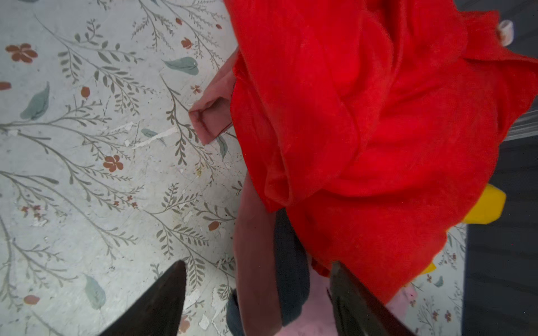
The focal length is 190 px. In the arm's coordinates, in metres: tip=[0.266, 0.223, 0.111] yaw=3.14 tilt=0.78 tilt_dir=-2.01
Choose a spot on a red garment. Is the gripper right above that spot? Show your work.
Red garment: pixel (382, 93)
Where the gripper would land: (217, 241)
Gap right in the image ≈ 0.052 m
Gap up in the image ≈ 0.081 m
Image right, in the arm's axes = (cos(yaw), sin(yaw)) = (cos(3.14), sin(3.14)) = (-1.000, 0.002)
Image up, in the arm's axes = (-sin(yaw), cos(yaw)) = (-0.002, -1.000)
Move = gap right * image right + gap up * image up = 0.052 * (-1.000, 0.002) + 0.081 * (-0.002, -1.000) = (-0.052, -0.081) m
Target = tip + move = (0.266, 0.223) + (-0.052, -0.081) = (0.214, 0.142) m
Distance to move = sqrt((-0.052)^2 + (-0.081)^2) = 0.096 m
Lined up (within 0.02 m)? 0.096 >= 0.02, so no
